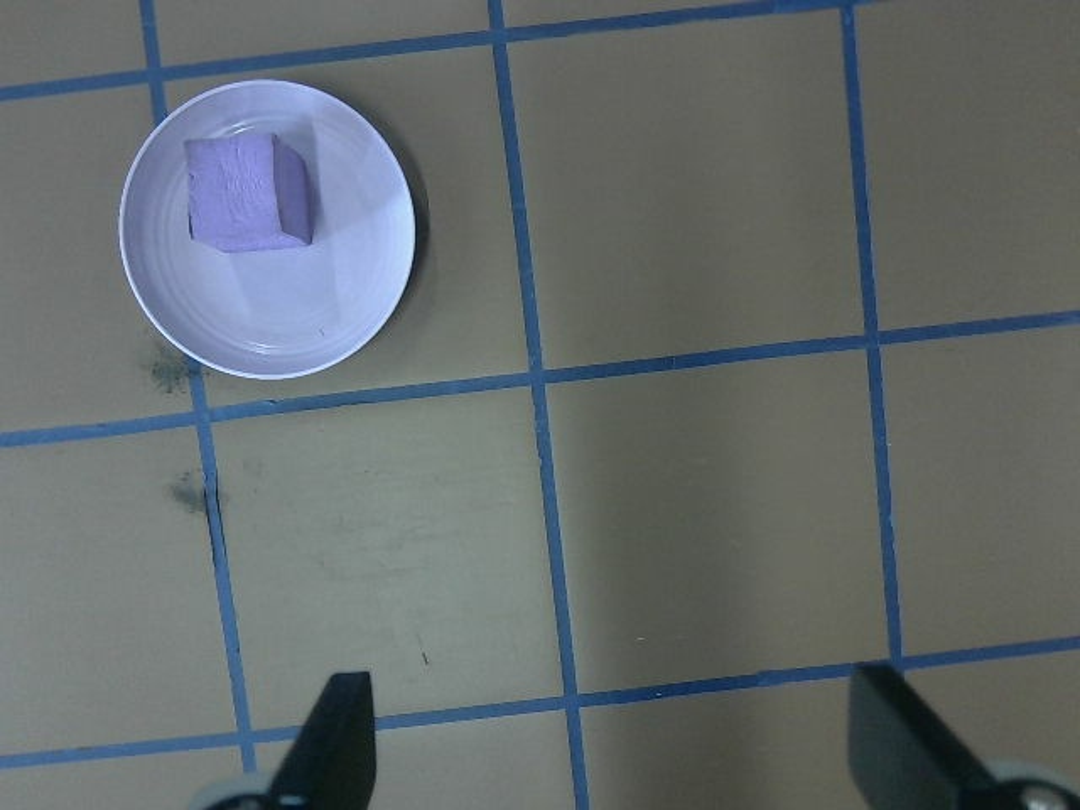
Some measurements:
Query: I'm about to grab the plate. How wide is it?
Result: approximately 0.196 meters
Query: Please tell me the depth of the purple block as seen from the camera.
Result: approximately 0.479 meters
